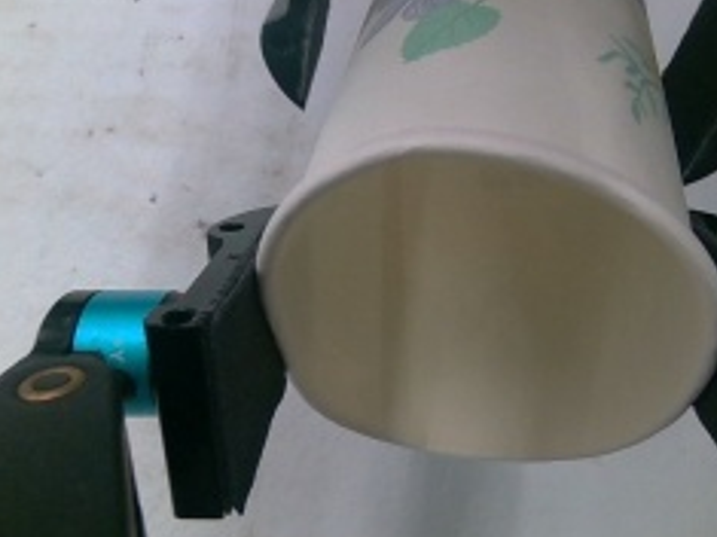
In this photo, of the point at (x=184, y=126) and the cup seen at (x=489, y=294), the one closer to the camera is the cup seen at (x=489, y=294).
The estimated depth of the point at (x=93, y=59) from the camera is 0.219 m.
The point at (x=184, y=74) sits deeper in the scene than the point at (x=425, y=111), by 0.143 m.
Looking at the point at (x=633, y=224) and the point at (x=590, y=511), the one further back is the point at (x=590, y=511).
The point at (x=129, y=511) is at a depth of 0.058 m.
The cup seen at (x=489, y=294) lies at a distance from the point at (x=129, y=511) of about 0.045 m.
